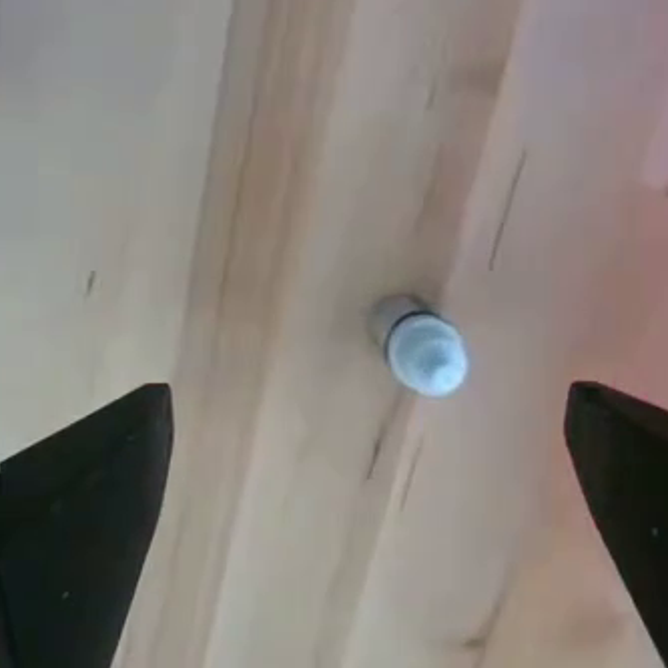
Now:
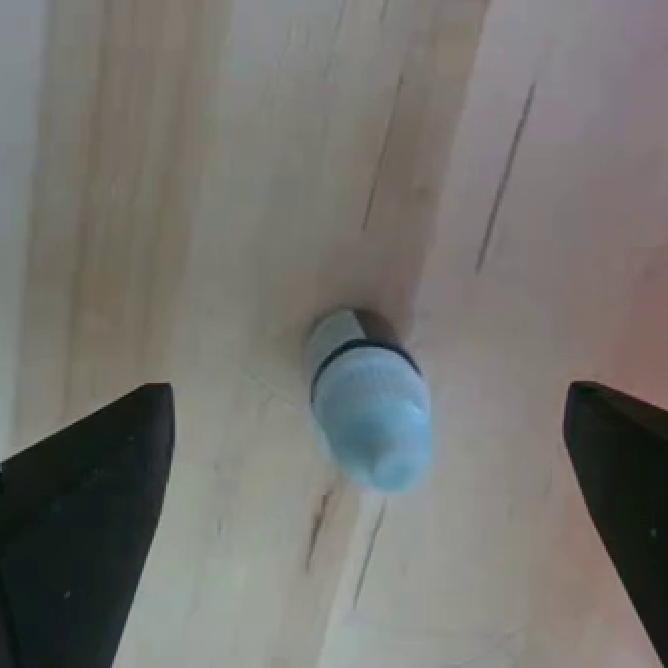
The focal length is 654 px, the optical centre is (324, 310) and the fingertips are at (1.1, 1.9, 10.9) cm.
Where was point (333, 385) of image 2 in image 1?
[402, 336]
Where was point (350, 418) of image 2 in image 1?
[415, 352]
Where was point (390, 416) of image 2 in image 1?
[441, 350]
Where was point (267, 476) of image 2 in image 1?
[344, 409]
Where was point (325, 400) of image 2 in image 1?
[397, 345]
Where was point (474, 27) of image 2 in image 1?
[487, 112]
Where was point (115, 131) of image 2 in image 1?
[254, 178]
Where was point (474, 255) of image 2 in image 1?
[485, 264]
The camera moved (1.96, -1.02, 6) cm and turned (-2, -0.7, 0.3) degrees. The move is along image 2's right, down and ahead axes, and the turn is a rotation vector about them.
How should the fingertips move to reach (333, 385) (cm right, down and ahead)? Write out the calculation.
In image 1: (402, 336)
Lens distortion: small
Corrected for the turn = (402, 336) rotated by (2, 0.7, -0.3) degrees = (410, 313)
Shift in x = 410 - 333 = 77 px
Pixels from centre = 410 - 324 = 86 px
Depth = (focal length * move right - pixels from centre * move ahead) / shift = (654 * 1.96 - 86 * 6) / 77 = (1281.84 - 516) / 77 = 765.84 / 77 = 9.9 cm
Right of the camera = (x - centre x) * depth / focal length = (333 - 324) * 9.9 / 654 = 0.1 cm
Down from the camera = (y - centre y) * depth / focal length = (385 - 310) * 9.9 / 654 = 1.1 cm
Offset = (right, down, depth) - fingertips = (0.1, 1.1, 9.9) - (1.1, 1.9, 10.9) = (-1.0, -0.8, -1.0) cm
Would closing now pinch that exact spot? maybe
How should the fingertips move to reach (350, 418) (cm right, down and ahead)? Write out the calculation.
In image 1: (415, 352)
Lens distortion: small
Corrected for the turn = (415, 352) rotated by (2, 0.7, -0.3) degrees = (423, 329)
Shift in y = 329 - 418 = -89 px
Pixels from centre = 329 - 310 = 19 px
Depth = (focal length * move down - pixels from centre * move ahead) / shift = (654 * (-1.02) - 19 * 6) / (-89) = (-667.08 - 114) / (-89) = -781.08 / (-89) = 8.8 cm
Right of the camera = (x - centre x) * depth / focal length = (350 - 324) * 8.8 / 654 = 0.3 cm
Down from the camera = (y - centre y) * depth / focal length = (418 - 310) * 8.8 / 654 = 1.5 cm
Offset = (right, down, depth) - fingertips = (0.3, 1.5, 8.8) - (1.1, 1.9, 10.9) = (-0.8, -0.4, -2.1) cm
Would closing now pinch that exact spot? maybe
